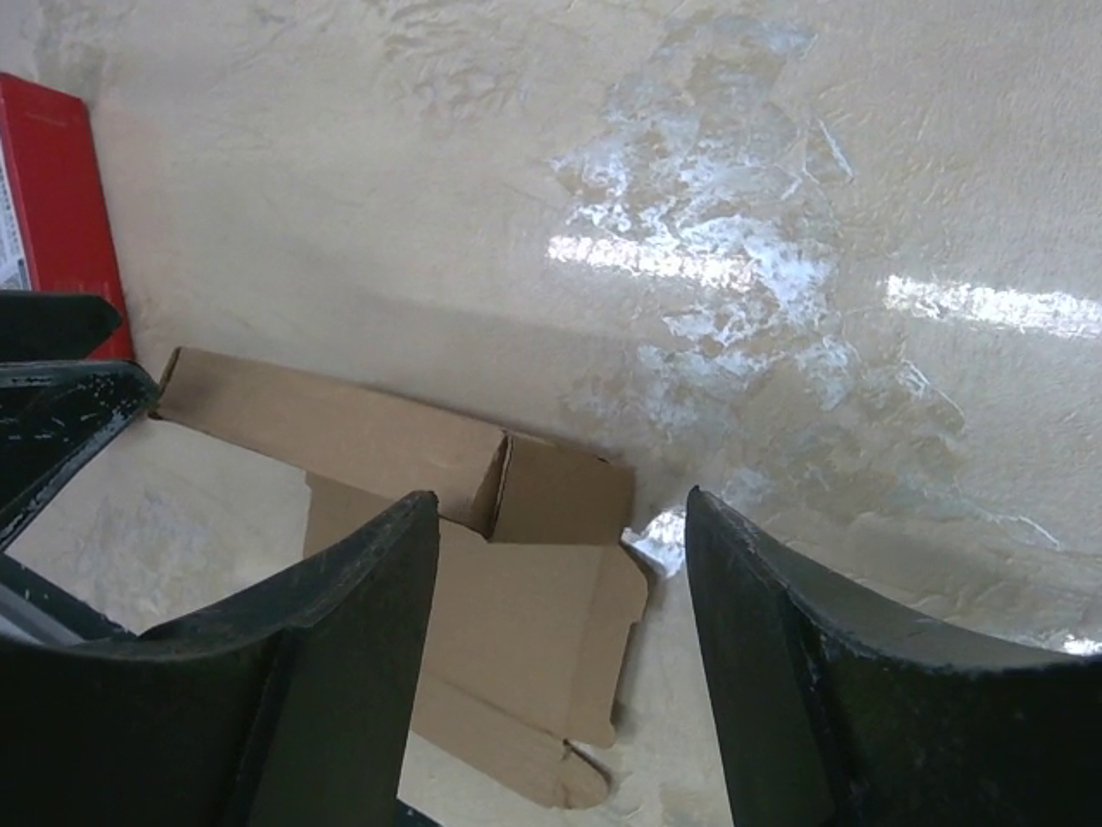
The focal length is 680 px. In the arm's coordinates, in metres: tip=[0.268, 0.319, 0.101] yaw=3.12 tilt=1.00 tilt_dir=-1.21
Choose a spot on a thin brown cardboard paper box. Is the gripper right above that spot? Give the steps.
Thin brown cardboard paper box: at (541, 595)
Going straight down, the gripper lands at: (687, 482)
Offset right in the picture: about -0.056 m
Offset up in the picture: about -0.044 m
Picture right, in the arm's axes = (cos(yaw), sin(yaw)) = (cos(3.12), sin(3.12)) = (-1.000, 0.022)
Picture up, in the arm's axes = (-sin(yaw), cos(yaw)) = (-0.022, -1.000)
Move = offset right * picture right + offset up * picture up = -0.056 * (-1.000, 0.022) + (-0.044) * (-0.022, -1.000) = (0.057, 0.043) m
Goal = tip + move = (0.268, 0.319) + (0.057, 0.043) = (0.325, 0.362) m
Length of the move = sqrt(0.057^2 + 0.043^2) = 0.071 m
Lined up (within 0.02 m)? 0.071 >= 0.02, so no
